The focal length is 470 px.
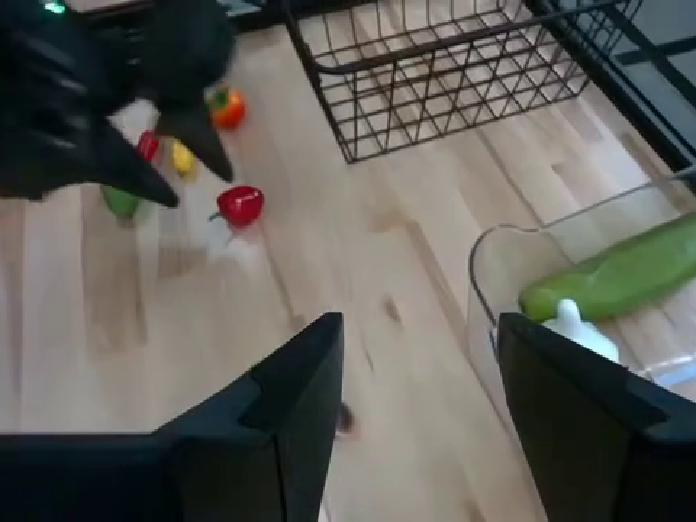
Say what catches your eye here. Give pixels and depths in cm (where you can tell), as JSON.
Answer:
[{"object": "garlic", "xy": [582, 334]}, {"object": "cucumber", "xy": [635, 267], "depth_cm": 29.3}]

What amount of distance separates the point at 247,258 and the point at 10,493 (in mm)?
342

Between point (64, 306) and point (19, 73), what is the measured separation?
186 mm

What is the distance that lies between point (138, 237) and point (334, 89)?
0.747ft

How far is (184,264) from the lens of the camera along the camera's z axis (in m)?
0.379

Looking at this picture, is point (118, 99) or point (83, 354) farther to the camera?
point (83, 354)

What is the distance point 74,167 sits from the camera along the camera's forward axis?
0.261m

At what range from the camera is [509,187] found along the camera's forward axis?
38.9 cm

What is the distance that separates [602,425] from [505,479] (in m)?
0.247

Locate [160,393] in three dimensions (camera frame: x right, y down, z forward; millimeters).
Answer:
(-126, 89, 328)

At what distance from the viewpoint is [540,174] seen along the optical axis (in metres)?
0.393

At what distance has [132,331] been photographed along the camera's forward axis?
35.3 centimetres

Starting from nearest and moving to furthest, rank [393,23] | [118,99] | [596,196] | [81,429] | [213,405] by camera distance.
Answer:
[213,405] → [118,99] → [81,429] → [596,196] → [393,23]

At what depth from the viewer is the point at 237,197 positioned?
379 millimetres

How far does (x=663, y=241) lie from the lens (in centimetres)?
30.0

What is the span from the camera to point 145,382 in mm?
333

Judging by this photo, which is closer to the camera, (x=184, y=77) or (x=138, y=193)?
(x=184, y=77)

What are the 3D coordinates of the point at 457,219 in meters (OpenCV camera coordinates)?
(0.090, -0.034, 0.377)
